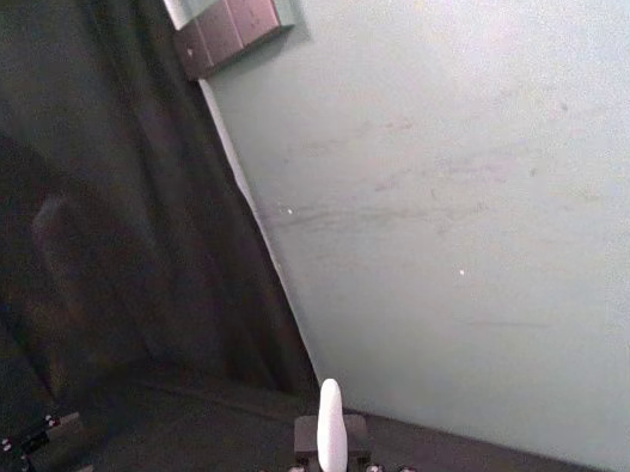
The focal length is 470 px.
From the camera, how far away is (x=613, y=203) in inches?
22.85

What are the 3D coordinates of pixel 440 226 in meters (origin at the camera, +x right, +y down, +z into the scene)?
(0.194, -0.014, 0.737)

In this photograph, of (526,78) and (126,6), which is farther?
(126,6)

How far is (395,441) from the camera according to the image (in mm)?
466

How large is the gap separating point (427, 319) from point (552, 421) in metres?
0.246

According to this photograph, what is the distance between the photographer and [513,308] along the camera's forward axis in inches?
28.01

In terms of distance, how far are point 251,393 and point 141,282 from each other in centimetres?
40.7

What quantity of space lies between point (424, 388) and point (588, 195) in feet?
1.537

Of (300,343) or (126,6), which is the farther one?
(300,343)

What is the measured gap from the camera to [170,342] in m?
0.968

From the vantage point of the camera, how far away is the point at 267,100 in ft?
2.829

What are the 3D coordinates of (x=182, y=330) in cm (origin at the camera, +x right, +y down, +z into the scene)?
(-28.0, 19.9, 97.5)

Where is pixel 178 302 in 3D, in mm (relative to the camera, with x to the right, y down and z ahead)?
(-284, 139, 966)

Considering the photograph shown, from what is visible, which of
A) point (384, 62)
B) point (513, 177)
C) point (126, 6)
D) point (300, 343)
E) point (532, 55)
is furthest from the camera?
point (300, 343)

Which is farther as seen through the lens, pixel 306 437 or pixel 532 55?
pixel 532 55

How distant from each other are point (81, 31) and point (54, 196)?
1.003 feet

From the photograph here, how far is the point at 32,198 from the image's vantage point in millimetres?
825

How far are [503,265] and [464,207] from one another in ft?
0.338

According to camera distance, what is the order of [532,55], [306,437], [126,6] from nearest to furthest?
[306,437] < [532,55] < [126,6]

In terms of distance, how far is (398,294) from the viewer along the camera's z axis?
33.07 inches

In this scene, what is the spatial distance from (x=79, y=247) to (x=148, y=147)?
0.234 meters

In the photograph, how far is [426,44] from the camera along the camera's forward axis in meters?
0.647

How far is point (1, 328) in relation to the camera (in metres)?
0.805
